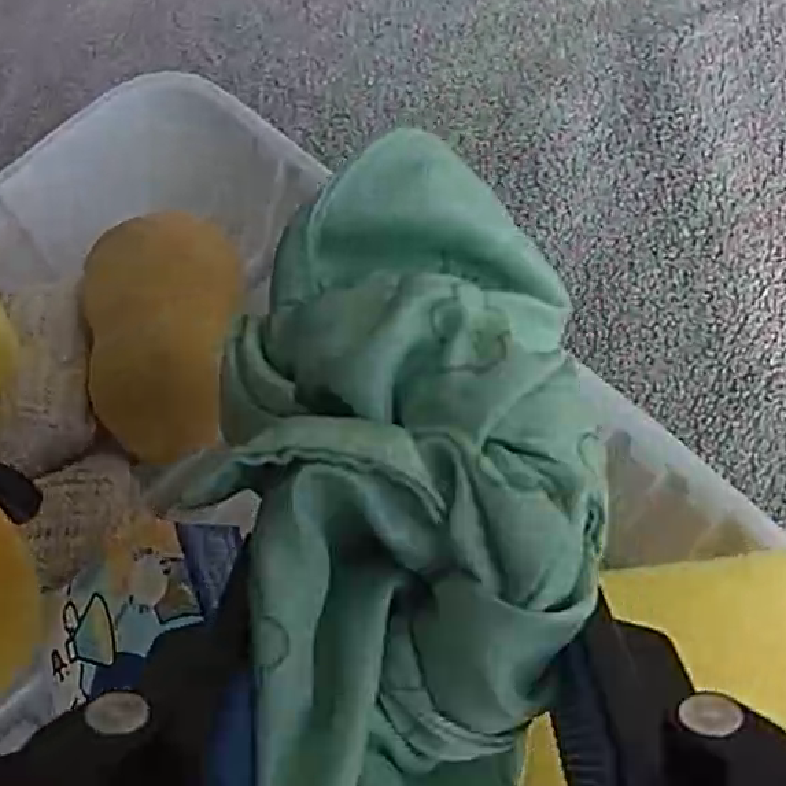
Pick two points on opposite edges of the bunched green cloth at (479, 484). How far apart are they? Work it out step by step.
Actual span: about 4.4 cm
Edge pixels: (249, 559), (604, 445)
Span in the image = sqrt((604 - 249)^2 + (559 - 445)^2) = 373 px
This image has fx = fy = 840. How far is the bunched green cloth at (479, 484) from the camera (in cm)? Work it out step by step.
Depth = focal length * actual span / span in the image = 840 * 4.4 / 373 = 9.9 cm
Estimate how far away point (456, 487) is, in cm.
9.1
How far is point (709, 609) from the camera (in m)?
0.130
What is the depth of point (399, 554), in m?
0.092
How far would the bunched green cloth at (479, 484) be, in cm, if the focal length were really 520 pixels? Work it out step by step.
Depth = focal length * actual span / span in the image = 520 * 4.4 / 373 = 6.1 cm
